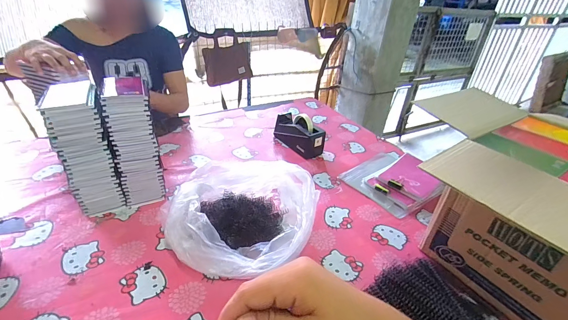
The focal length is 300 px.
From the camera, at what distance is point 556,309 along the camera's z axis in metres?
0.495

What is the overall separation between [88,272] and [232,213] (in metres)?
0.303

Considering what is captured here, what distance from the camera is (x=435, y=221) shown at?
648mm

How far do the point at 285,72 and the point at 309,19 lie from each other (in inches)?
15.30

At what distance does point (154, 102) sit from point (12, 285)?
0.807 m

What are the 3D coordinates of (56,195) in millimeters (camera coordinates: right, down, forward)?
(-585, 91, 765)

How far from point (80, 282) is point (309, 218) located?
47.1 centimetres

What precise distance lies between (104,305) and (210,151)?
0.559 metres

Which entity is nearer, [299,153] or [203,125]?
[299,153]

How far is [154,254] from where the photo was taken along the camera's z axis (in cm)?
63.9

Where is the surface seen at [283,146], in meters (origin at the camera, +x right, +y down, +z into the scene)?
(-0.003, -0.048, 1.089)

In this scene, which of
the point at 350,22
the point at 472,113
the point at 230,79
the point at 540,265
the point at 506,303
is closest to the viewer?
the point at 540,265

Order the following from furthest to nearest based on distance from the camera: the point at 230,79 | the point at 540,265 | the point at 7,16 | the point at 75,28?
the point at 230,79 > the point at 7,16 > the point at 75,28 > the point at 540,265

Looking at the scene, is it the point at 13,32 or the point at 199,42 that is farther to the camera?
the point at 199,42

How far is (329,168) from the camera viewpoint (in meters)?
0.985

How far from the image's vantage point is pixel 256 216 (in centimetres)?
69.1

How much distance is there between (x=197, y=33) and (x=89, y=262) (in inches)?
55.03

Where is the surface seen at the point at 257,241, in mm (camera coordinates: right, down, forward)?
(-60, 186, 676)

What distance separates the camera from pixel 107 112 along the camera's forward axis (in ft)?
2.092

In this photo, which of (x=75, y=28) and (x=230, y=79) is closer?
(x=75, y=28)

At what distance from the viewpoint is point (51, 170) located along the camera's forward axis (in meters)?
0.848

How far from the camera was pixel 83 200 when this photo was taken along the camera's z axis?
688mm

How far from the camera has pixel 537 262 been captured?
0.497m
